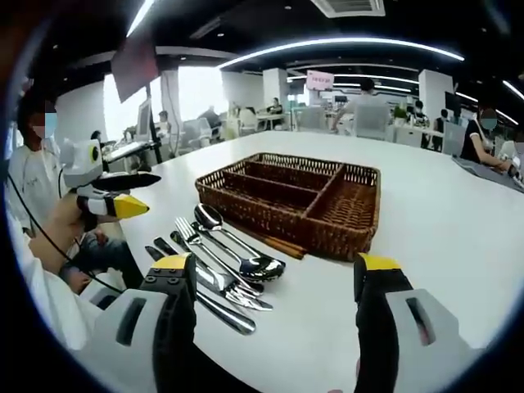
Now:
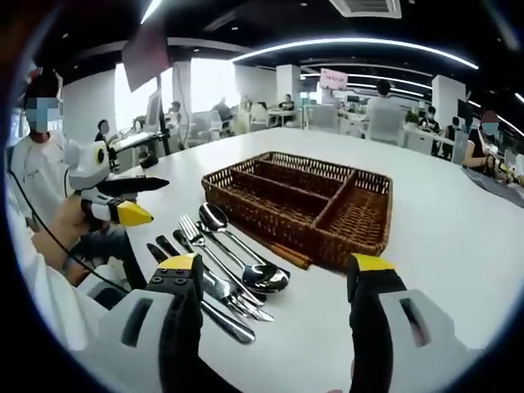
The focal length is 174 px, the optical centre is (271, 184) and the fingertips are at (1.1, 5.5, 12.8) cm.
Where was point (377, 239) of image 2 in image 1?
[367, 226]
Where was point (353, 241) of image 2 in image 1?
[343, 227]
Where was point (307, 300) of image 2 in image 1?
[304, 288]
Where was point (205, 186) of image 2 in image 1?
[199, 188]
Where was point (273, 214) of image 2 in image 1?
[266, 208]
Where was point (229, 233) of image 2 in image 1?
[225, 230]
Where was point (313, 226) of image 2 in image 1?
[304, 216]
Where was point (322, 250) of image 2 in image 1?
[315, 241]
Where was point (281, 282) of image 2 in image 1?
[277, 270]
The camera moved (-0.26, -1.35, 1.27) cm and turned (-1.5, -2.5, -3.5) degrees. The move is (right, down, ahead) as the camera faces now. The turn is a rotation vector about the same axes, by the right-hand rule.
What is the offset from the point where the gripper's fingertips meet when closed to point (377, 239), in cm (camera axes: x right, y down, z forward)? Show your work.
Match in image 1: (367, 226)
Lens distortion: too large to triangulate
Depth: about 22.7 cm
Right of the camera: about 16.6 cm
Down from the camera: about 8.7 cm
Offset = (right, down, depth) - fingertips = (16.6, 8.7, 22.7) - (1.1, 5.5, 12.8) = (15.5, 3.2, 9.9) cm
Would the fingertips close on that exact spot? no
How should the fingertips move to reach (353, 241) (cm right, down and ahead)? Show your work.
Match in image 1: (343, 227)
Lens distortion: too large to triangulate
Depth: about 17.3 cm
Right of the camera: about 9.2 cm
Down from the camera: about 6.5 cm
Offset = (right, down, depth) - fingertips = (9.2, 6.5, 17.3) - (1.1, 5.5, 12.8) = (8.1, 1.0, 4.5) cm
Would the fingertips close on that exact spot? no
